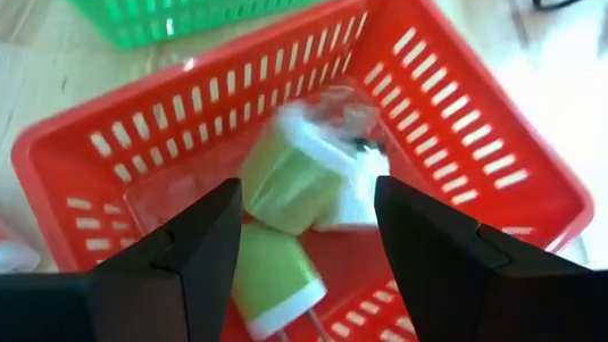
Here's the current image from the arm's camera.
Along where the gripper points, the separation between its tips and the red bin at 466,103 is 5.1 centimeters.
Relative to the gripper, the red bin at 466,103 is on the right.
